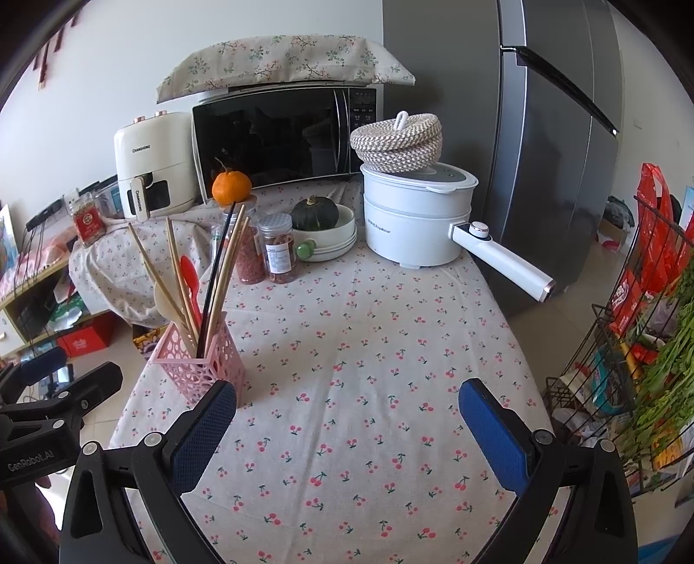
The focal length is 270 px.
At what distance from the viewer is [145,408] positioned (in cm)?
27.4

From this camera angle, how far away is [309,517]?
19.8 cm

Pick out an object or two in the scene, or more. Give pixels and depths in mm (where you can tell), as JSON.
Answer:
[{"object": "squash", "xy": [321, 225], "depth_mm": 500}, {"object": "microwave", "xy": [277, 134], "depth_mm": 514}, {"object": "white electric pot", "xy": [416, 216], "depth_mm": 433}, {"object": "wire rack", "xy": [629, 347]}]

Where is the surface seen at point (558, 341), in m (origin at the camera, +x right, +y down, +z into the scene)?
(0.758, 0.131, 0.742)

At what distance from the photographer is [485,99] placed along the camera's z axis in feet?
1.33

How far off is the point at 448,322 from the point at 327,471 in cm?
28.4

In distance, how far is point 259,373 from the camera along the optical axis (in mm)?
337

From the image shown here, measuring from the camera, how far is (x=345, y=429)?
10.95 inches

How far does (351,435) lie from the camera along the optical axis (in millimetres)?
272

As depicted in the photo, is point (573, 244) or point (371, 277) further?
point (573, 244)

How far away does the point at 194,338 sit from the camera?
27.2 cm

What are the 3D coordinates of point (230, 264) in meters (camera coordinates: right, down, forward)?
(-0.113, -0.039, 0.238)

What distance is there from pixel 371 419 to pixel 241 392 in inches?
6.60

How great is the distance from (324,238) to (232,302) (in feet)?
0.67

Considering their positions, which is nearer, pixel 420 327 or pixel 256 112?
pixel 420 327

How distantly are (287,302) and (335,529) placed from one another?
348 millimetres

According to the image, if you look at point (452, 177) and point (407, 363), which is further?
point (452, 177)

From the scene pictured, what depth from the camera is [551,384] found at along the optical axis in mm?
394
